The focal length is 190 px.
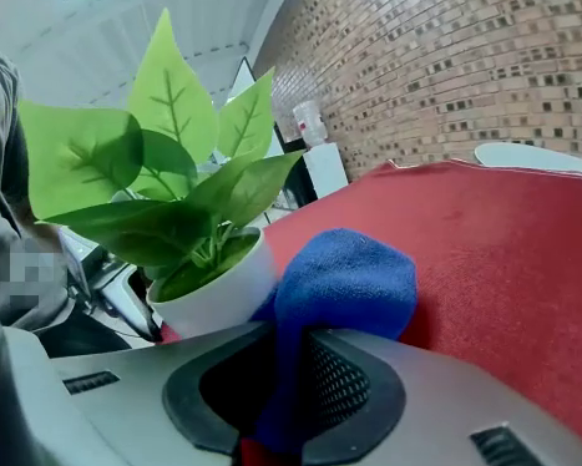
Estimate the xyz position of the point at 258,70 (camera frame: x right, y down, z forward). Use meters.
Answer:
(-0.604, -3.075, 2.850)

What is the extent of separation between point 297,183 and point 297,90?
1395mm

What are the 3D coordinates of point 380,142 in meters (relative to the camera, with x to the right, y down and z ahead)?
(0.895, -0.893, 1.658)

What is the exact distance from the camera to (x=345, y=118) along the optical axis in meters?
1.880

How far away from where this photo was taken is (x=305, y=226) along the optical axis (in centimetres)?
39.7

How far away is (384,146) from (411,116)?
0.425m

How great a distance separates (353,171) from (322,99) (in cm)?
99.1

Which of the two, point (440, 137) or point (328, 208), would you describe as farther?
point (440, 137)

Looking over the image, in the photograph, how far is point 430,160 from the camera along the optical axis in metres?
1.298

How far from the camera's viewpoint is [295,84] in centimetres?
225.4

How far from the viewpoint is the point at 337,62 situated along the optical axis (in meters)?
1.506

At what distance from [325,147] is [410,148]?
962mm

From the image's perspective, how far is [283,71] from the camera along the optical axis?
7.568 ft

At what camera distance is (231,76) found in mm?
3916

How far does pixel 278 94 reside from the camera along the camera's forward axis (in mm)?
2762

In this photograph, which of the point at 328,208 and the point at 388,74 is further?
the point at 388,74
